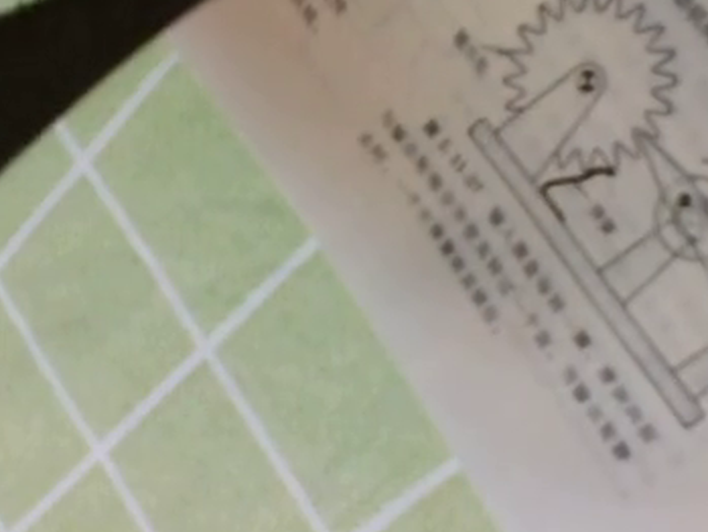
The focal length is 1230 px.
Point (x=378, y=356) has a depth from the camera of 213 mm.
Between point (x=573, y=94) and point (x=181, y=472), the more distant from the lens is point (x=181, y=472).
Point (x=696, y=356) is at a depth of 170 mm.
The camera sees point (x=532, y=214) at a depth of 183 mm.
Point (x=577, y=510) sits 182 mm from the camera.
